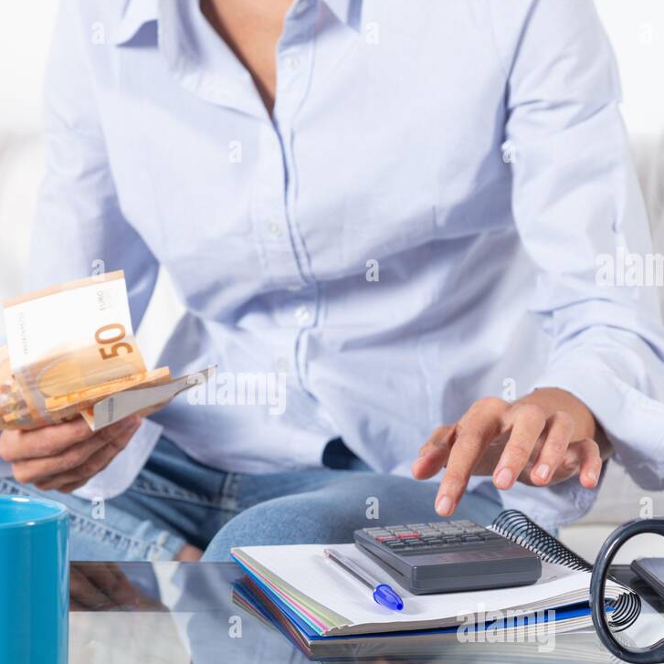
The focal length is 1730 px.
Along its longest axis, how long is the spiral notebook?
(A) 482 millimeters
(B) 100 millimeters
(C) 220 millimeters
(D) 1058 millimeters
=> C
